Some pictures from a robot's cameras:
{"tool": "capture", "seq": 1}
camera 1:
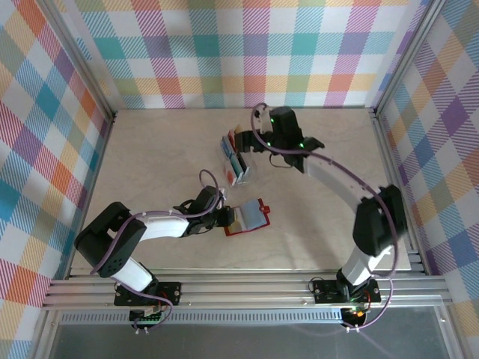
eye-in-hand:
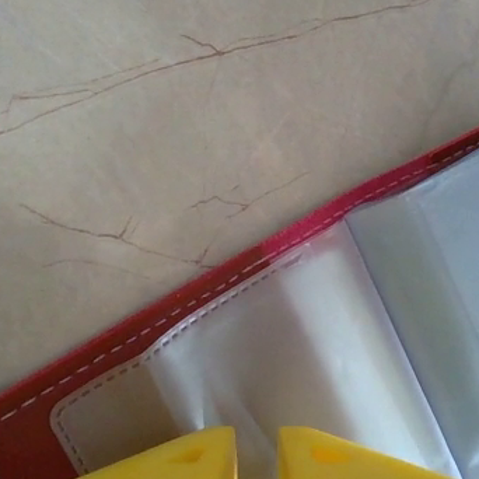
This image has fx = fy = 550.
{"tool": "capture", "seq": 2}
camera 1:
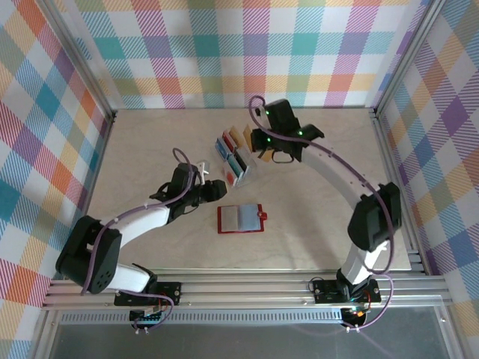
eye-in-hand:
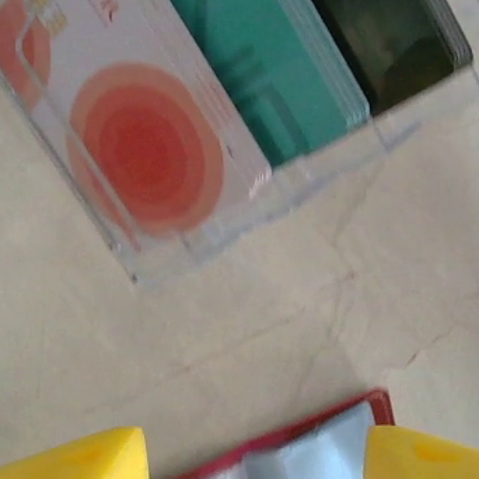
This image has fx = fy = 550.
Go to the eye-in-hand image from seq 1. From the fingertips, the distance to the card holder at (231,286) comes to 3.0 cm.
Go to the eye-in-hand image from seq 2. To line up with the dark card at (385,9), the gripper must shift right.
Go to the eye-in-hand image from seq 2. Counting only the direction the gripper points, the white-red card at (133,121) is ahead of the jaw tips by 9.2 cm.
